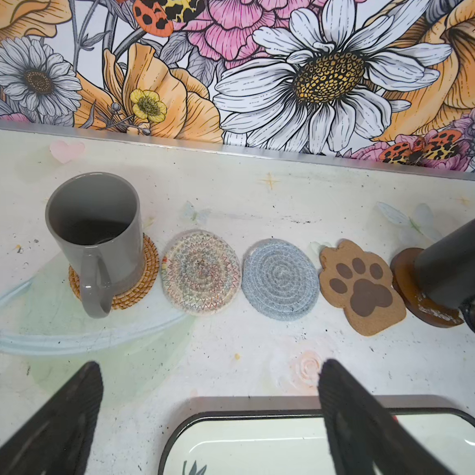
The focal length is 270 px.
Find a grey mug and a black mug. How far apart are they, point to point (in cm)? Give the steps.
Grey mug: pixel (93, 207), depth ≈ 29.3 cm
Black mug: pixel (465, 263), depth ≈ 31.1 cm
Gap across the image ≈ 41.8 cm
Depth gap = 31.1 - 29.3 = 1.8 cm
Total distance = sqrt(gap across the image^2 + depth gap^2) = sqrt(41.8^2 + 1.8^2) = 41.8 cm
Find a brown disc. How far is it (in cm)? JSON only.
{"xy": [435, 314], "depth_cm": 36.6}
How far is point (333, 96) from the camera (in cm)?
45.2
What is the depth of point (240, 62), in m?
0.407
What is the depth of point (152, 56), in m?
0.400
